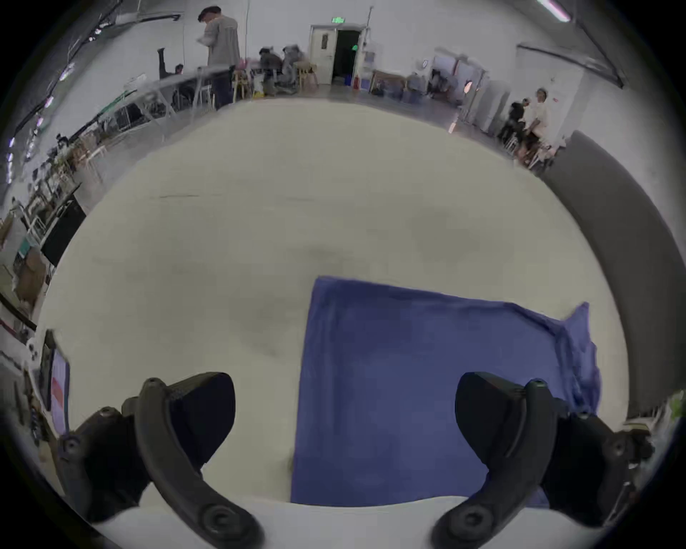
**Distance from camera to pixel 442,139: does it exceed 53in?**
nope

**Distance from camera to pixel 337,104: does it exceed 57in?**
nope

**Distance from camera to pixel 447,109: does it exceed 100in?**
yep

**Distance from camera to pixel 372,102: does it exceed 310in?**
nope

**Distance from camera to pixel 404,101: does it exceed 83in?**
yep

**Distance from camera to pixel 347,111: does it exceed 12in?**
yep

